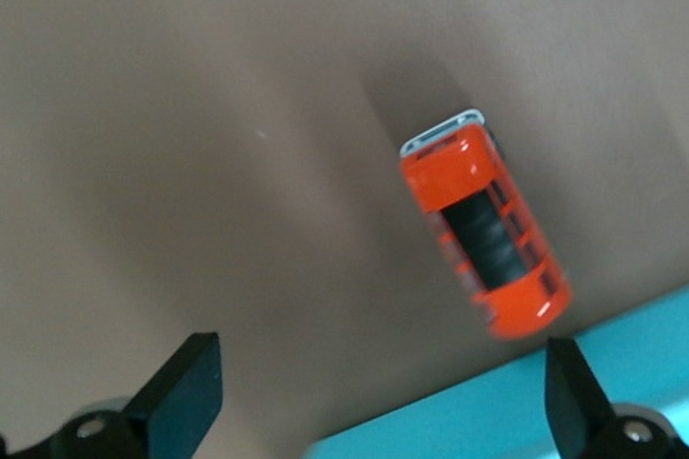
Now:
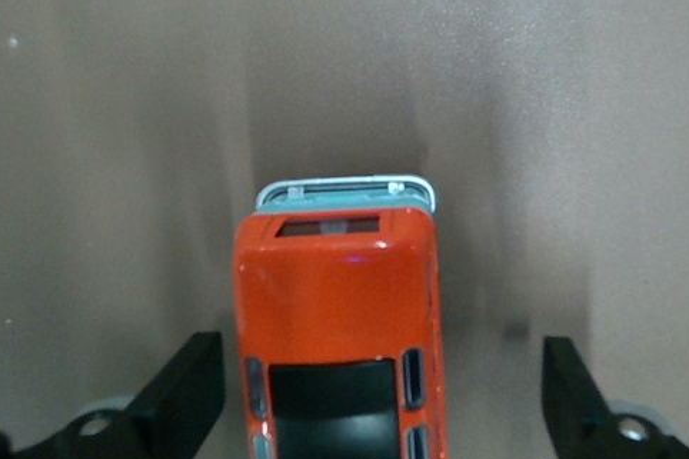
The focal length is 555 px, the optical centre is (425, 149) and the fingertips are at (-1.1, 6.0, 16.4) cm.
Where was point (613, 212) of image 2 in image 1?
[580, 83]
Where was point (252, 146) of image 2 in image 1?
[386, 131]
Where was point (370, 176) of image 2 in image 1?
[447, 120]
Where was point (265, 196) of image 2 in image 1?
[403, 150]
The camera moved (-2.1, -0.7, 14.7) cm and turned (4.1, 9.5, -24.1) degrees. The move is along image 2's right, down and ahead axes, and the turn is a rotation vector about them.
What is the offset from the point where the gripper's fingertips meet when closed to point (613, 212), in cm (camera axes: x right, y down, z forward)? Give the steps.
In image 1: (580, 83)
Lens distortion: small
Corrected for the turn = (580, 83) rotated by (-4.1, -9.5, 24.1) degrees = (491, 171)
Disparity in x = 491 - 613 = -122 px
Pixels from centre = 491 - 425 = 66 px
Depth = (focal length · move right - pixels from centre · move ahead) / disparity = (555 · (-2.1) - 66 · 14.7) / (-122) = (-1165.5 - 970.2) / (-122) = -2135.7 / (-122) = 17.5 cm
Right of the camera = (x - centre x) · depth / focal length = (613 - 425) · 17.5 / 555 = 5.9 cm
Down from the camera = (y - centre y) · depth / focal length = (212 - 149) · 17.5 / 555 = 2.0 cm
From the fingertips = (right, down, depth) - fingertips = (5.9, 2.0, 17.5) - (-1.1, 6.0, 16.4) = (7.0, -4.0, 1.1) cm
Between the fingers? no
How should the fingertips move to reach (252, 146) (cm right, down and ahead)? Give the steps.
In image 1: (386, 131)
Lens distortion: small
Corrected for the turn = (386, 131) rotated by (-4.1, -9.5, 24.1) degrees = (297, 136)
Disparity in x = 297 - 252 = 45 px
Pixels from centre = 297 - 425 = -128 px
Depth = (focal length · move right - pixels from centre · move ahead) / disparity = (555 · (-2.1) - (-128) · 14.7) / 45 = (-1165.5 - (-1881.6)) / 45 = 716.1 / 45 = 15.9 cm
Right of the camera = (x - centre x) · depth / focal length = (252 - 425) · 15.9 / 555 = -5.0 cm
Down from the camera = (y - centre y) · depth / focal length = (146 - 149) · 15.9 / 555 = -0.1 cm
From the fingertips = (right, down, depth) - fingertips = (-5.0, -0.1, 15.9) - (-1.1, 6.0, 16.4) = (-3.9, -6.1, -0.5) cm
Between the fingers? no
